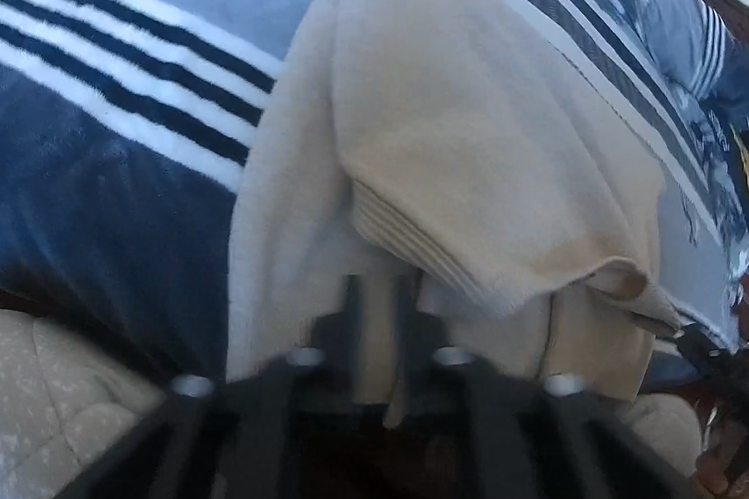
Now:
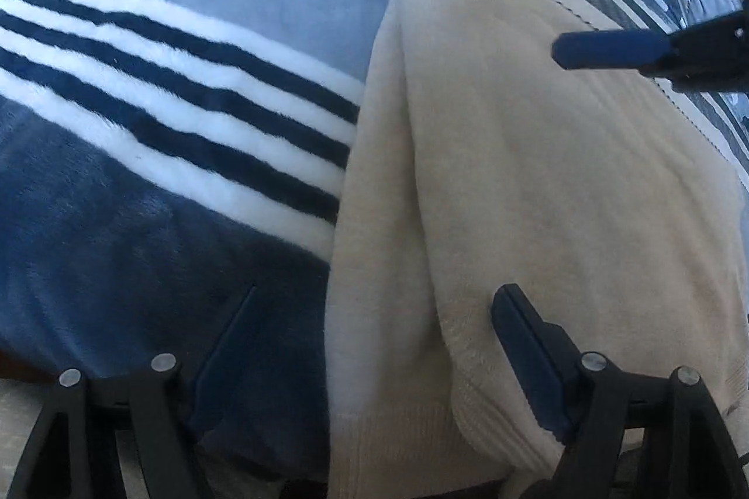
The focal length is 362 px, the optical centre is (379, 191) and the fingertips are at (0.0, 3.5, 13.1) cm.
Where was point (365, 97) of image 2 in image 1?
[280, 72]
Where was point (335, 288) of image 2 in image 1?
[240, 215]
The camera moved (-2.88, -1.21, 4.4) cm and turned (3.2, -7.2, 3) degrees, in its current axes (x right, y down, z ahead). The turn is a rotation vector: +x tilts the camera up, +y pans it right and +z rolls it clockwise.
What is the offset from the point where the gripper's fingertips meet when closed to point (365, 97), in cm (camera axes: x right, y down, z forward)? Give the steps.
Match in image 1: (280, 72)
Lens distortion: too large to triangulate
Depth by eye: about 15.3 cm
Right of the camera = (x - centre x) * depth / focal length = (365 - 379) * 15.3 / 362 = -0.6 cm
Down from the camera = (y - centre y) * depth / focal length = (97 - 191) * 15.3 / 362 = -4.0 cm
From the fingertips = (right, down, depth) - fingertips = (-0.6, -4.0, 15.3) - (0.0, 3.5, 13.1) = (-0.6, -7.5, 2.2) cm
Is that point where the fingertips would close? no
